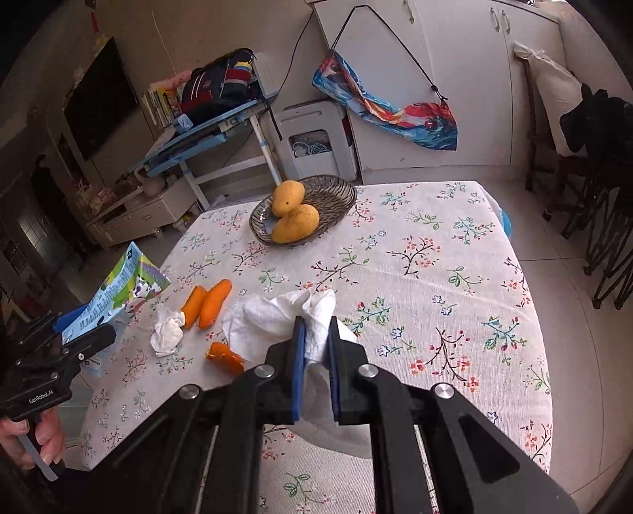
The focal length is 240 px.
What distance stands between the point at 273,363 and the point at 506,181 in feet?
4.497

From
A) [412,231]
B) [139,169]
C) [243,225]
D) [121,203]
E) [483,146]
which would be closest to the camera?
[412,231]

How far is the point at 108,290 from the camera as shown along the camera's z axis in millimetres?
144

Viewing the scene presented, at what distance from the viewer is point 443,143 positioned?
83.0 cm

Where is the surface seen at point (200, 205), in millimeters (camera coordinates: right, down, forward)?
(-792, -415, 1497)

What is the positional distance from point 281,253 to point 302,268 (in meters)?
0.041

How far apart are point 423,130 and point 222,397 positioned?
1.067 meters

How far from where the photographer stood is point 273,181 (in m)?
1.382

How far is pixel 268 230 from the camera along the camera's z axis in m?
0.321

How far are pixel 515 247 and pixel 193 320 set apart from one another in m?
0.968

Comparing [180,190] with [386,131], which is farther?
[180,190]

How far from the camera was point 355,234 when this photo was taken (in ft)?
0.897

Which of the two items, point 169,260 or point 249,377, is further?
point 169,260

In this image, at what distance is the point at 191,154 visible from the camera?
0.910 metres

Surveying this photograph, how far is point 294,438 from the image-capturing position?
14.1 centimetres

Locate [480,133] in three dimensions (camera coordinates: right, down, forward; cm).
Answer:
(73.7, -59.5, 79.3)

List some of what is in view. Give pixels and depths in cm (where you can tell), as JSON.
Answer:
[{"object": "glass bowl", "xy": [340, 197]}, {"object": "smaller tissue wad", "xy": [168, 332], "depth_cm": 22.2}, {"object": "floral tablecloth", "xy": [435, 276], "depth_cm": 20.2}, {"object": "blue desk", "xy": [206, 138], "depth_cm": 85.8}, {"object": "carton", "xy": [118, 288], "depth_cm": 14.8}, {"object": "curled peel scrap", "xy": [225, 356], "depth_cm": 18.7}]

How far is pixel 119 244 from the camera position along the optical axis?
1847 millimetres
